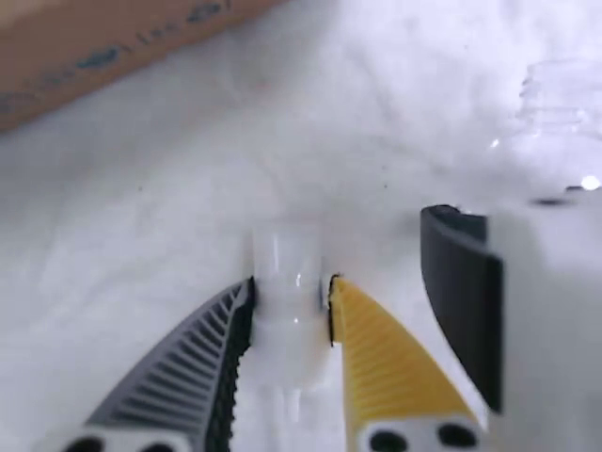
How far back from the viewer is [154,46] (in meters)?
0.102

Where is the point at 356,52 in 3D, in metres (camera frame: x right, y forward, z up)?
(0.015, 0.121, 0.050)

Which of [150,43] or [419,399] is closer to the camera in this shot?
[419,399]

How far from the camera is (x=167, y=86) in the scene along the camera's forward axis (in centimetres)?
11.7

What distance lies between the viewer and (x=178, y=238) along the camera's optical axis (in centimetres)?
12.2

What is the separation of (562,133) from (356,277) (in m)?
0.077

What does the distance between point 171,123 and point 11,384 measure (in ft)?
0.289

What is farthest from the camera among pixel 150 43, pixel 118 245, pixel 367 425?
pixel 118 245

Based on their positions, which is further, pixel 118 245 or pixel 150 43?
pixel 118 245

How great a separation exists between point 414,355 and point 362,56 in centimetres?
8.2

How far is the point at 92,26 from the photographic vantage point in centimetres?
7.7

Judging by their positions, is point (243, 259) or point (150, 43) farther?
point (243, 259)

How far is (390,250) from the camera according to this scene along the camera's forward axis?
0.426 feet

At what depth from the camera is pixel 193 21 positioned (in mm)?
99

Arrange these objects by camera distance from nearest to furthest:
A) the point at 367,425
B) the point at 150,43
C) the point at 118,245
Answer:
1. the point at 367,425
2. the point at 150,43
3. the point at 118,245

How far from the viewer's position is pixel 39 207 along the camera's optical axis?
0.117 metres

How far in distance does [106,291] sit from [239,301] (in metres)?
0.041

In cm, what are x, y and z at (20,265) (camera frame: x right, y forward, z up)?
(-7.8, 11.9, -1.1)

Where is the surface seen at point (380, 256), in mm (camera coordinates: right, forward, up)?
(24, 130, -9)

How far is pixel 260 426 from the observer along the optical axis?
0.132 meters

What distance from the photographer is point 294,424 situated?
0.438 ft

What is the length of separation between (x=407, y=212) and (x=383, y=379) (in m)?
0.060

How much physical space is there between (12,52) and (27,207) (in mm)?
57
